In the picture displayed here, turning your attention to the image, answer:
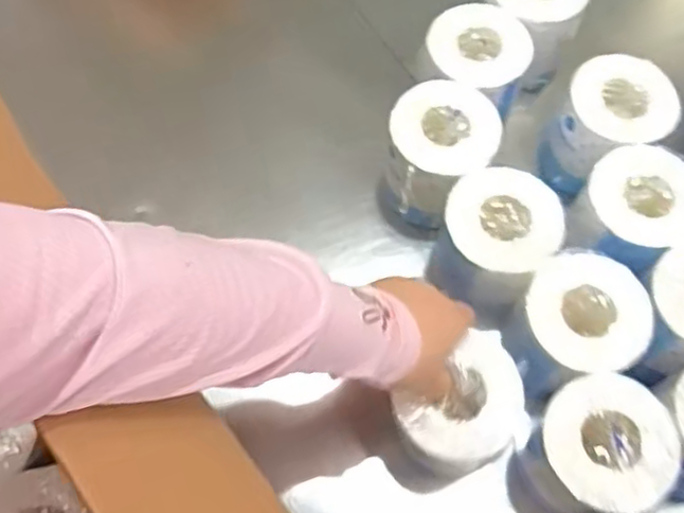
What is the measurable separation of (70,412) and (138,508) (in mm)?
55

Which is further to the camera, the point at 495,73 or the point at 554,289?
the point at 495,73

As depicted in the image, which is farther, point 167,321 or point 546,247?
point 546,247

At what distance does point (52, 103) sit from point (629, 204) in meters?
0.960

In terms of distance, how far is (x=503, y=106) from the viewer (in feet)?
2.326

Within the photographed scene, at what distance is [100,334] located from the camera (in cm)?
30.8

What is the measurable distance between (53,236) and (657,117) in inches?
21.56

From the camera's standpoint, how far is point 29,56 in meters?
1.152

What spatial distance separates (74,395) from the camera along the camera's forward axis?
0.321 metres

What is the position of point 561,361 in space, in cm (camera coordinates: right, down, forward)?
(17.2, 8.2, 55.3)

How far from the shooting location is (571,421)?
53.3 centimetres

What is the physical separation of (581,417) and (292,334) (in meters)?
0.267

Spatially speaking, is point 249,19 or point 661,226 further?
point 249,19

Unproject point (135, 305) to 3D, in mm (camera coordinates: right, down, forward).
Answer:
(-92, 22, 314)

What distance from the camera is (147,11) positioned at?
3.687 feet

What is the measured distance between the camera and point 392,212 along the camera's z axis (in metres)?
0.717

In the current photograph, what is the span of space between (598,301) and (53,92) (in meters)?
0.974

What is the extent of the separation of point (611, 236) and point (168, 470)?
42.4 centimetres

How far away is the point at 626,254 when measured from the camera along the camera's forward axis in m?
0.604

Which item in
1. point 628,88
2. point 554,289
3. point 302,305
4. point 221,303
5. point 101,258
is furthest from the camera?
point 628,88

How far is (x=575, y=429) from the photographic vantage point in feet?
1.741

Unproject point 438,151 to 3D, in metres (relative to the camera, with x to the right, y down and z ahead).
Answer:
(0.087, -0.095, 0.631)

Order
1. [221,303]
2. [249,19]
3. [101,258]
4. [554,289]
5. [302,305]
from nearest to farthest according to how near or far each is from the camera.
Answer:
[101,258] → [221,303] → [302,305] → [554,289] → [249,19]
